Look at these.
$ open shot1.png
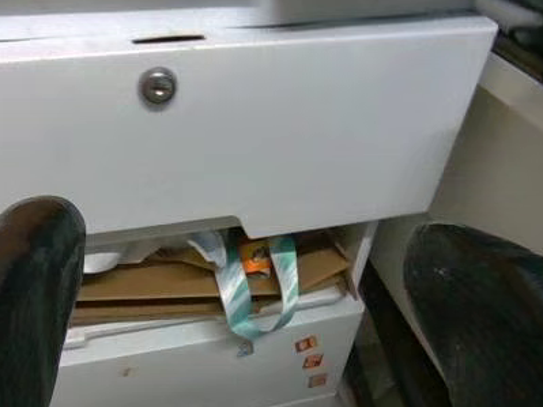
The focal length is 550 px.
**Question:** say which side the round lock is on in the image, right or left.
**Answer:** Left

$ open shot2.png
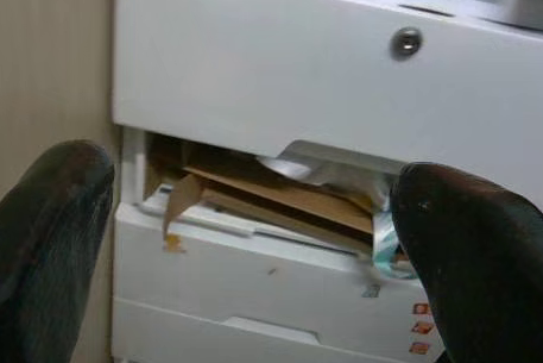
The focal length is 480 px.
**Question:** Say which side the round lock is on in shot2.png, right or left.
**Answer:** Right

